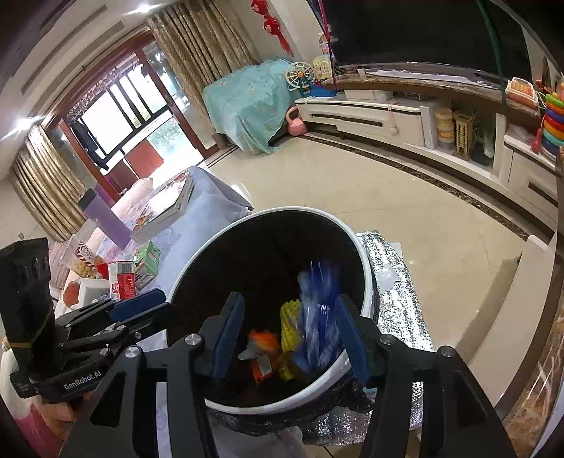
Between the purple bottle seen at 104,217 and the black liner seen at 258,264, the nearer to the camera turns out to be the black liner.
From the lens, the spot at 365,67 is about 87 cm away.
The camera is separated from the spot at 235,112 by 146 cm.
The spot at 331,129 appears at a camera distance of 141 cm.
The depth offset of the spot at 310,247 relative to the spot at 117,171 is -227 cm.
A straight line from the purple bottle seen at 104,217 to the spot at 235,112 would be 143 cm long.
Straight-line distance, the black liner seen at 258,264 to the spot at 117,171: 362 cm.
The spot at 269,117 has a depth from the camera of 153 cm.
